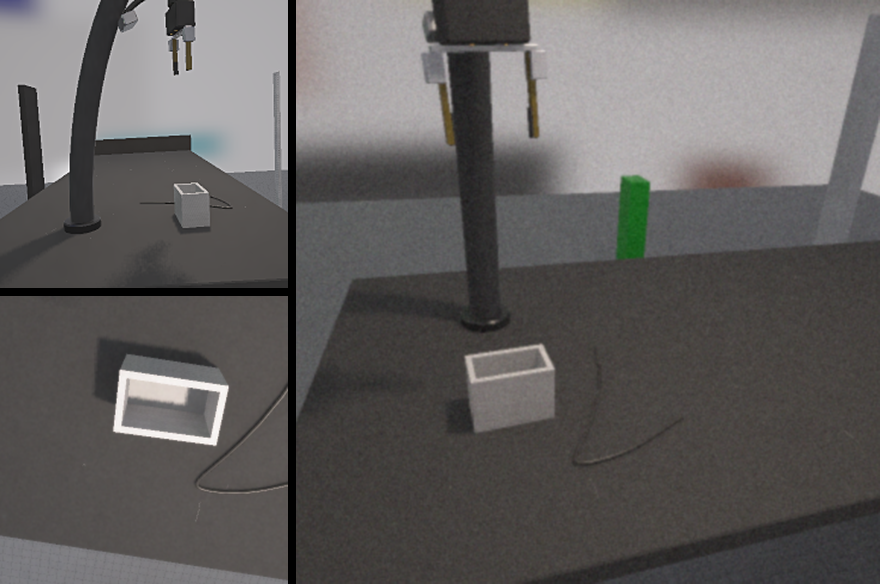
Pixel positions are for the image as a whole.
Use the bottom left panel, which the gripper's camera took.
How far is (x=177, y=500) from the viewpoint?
0.53m

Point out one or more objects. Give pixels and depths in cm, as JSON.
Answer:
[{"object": "bin", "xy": [168, 401], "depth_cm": 47.7}]

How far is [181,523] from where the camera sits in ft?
1.79

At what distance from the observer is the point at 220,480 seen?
1.702 ft

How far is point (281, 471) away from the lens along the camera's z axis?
51.0cm

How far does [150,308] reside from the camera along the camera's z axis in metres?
0.44

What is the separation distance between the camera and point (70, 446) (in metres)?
0.51
